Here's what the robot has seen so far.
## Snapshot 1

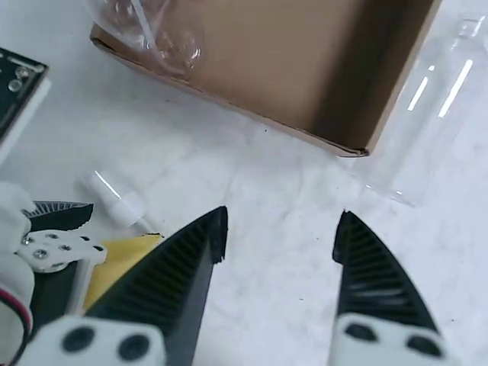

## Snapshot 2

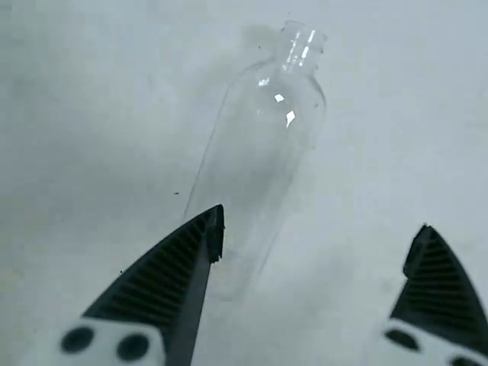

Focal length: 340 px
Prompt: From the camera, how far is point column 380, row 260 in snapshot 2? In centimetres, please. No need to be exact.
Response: 19 cm

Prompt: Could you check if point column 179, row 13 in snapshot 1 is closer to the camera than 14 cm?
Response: No

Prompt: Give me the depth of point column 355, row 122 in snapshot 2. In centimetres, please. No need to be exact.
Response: 17 cm

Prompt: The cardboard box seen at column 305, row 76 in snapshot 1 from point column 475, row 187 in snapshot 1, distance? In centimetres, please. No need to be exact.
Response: 14 cm

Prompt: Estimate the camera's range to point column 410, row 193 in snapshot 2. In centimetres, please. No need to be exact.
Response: 18 cm

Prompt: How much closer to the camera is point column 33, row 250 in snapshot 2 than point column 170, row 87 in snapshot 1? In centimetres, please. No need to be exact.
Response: 6 cm

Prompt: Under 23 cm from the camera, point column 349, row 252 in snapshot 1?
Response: Yes

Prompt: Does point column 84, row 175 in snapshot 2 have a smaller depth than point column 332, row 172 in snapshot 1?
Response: Yes

